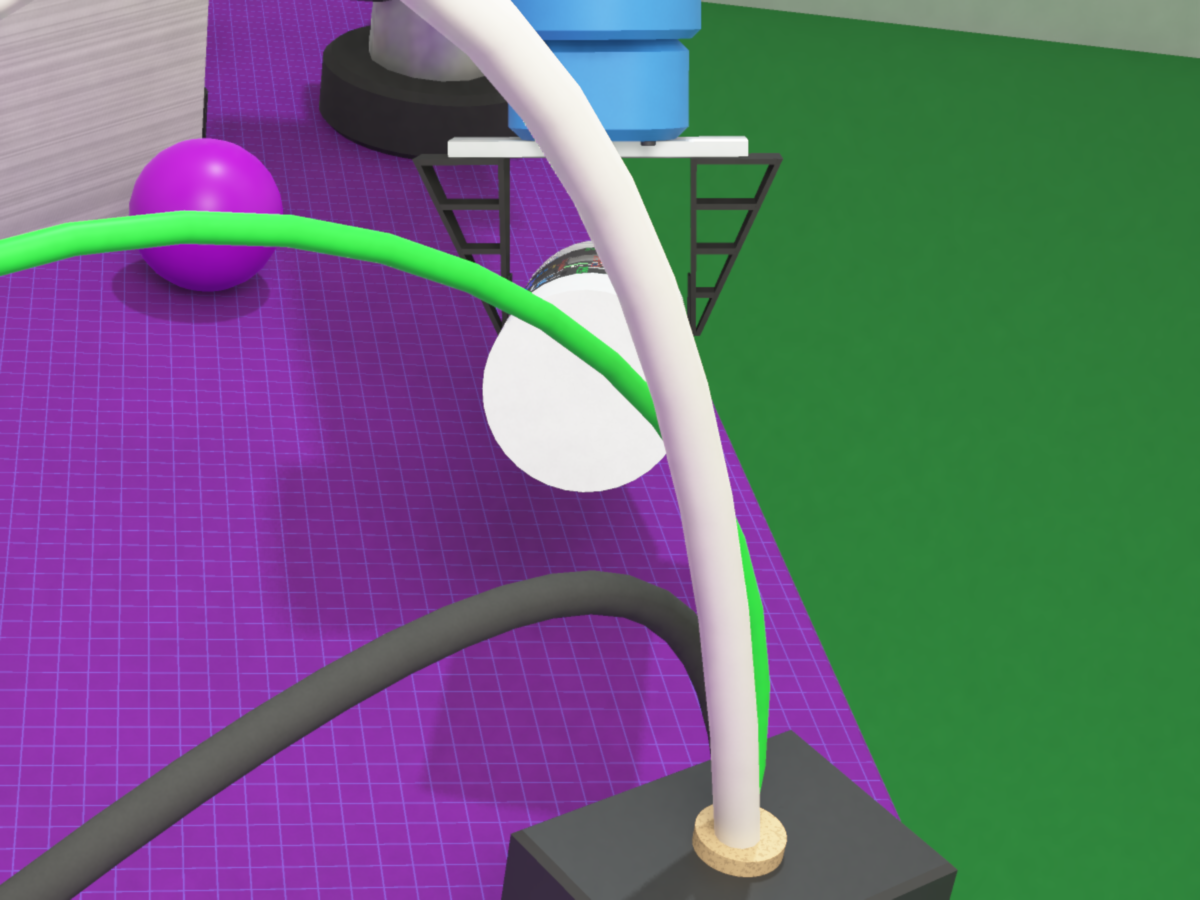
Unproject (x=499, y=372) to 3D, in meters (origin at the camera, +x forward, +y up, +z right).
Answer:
(0.643, 0.023, -0.029)

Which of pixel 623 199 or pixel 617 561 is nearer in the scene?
pixel 623 199

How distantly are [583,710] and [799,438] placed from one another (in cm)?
214.5

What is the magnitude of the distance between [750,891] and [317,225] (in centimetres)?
23.3

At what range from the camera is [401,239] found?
425 mm

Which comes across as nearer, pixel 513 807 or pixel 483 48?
pixel 483 48

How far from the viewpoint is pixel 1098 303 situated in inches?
131.30

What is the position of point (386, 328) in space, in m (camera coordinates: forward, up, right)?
(0.920, 0.051, -0.089)

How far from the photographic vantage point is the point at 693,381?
45.7 cm

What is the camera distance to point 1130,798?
7.399 ft

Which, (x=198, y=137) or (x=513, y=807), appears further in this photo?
(x=198, y=137)

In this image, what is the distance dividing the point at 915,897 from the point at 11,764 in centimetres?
26.5

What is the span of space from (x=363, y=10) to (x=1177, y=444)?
194.5 centimetres

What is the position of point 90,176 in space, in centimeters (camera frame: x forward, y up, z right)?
(94.1, 11.7, -21.8)

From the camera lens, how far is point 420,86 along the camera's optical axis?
3.516 feet

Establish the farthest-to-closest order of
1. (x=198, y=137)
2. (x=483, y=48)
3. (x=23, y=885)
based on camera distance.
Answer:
(x=198, y=137), (x=23, y=885), (x=483, y=48)

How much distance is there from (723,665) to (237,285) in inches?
18.50

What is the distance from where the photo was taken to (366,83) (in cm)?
107.0

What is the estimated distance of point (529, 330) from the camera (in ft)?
2.10

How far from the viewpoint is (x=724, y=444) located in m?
0.87

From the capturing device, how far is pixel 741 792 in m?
0.55

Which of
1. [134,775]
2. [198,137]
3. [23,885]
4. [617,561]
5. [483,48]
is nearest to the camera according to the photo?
[483,48]

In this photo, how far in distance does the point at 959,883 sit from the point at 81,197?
1391 mm
